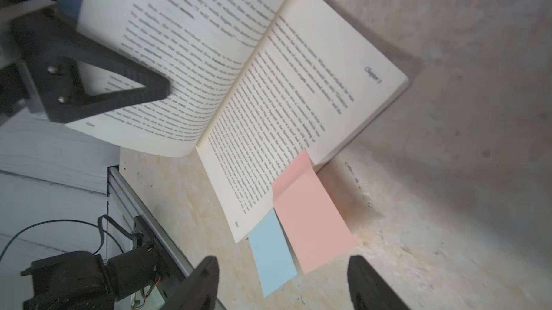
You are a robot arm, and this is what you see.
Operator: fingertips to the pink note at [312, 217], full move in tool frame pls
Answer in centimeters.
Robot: The fingertips will meet the pink note at [312, 217] after a gripper-frame move of 2.1 centimeters to the right, 2.9 centimeters down and 5.0 centimeters forward.
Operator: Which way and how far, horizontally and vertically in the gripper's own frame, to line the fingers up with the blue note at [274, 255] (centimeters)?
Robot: Shift 0.9 centimeters to the left and 8.6 centimeters down.
